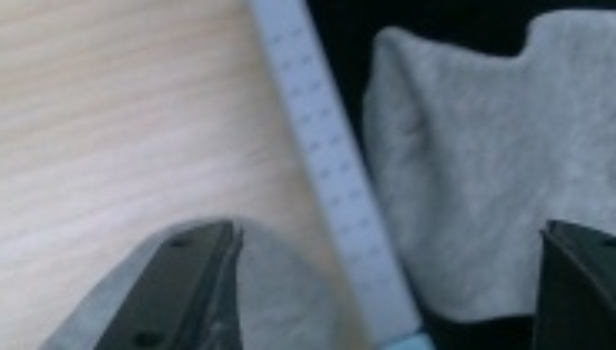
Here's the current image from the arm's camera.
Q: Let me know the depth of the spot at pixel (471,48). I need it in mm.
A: about 225 millimetres
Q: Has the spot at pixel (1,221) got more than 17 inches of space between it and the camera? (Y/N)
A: N
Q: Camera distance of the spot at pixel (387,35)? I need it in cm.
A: about 19.6 centimetres
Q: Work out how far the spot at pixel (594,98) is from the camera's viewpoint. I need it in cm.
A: about 21.9 centimetres
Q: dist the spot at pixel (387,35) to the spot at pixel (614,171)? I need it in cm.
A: about 8.6 centimetres
